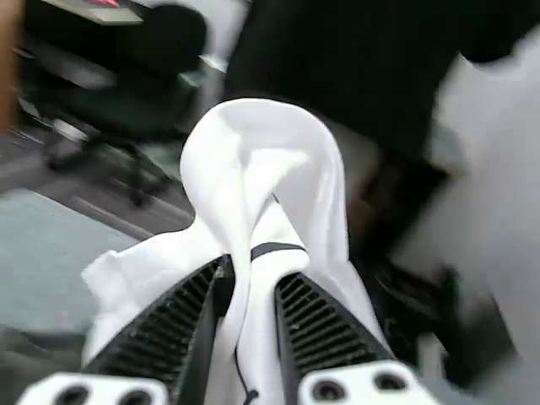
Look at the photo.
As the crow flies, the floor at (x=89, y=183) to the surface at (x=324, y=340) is 1.89m.
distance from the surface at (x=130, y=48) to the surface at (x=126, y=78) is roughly 0.15m
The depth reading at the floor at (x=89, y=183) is 1.79m.
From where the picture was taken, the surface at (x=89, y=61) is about 1.90m away.
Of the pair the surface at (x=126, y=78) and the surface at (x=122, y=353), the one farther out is the surface at (x=126, y=78).
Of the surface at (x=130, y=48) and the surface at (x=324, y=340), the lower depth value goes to the surface at (x=324, y=340).
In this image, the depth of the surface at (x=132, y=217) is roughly 1.65m.
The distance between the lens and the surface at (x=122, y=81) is 1.81m.
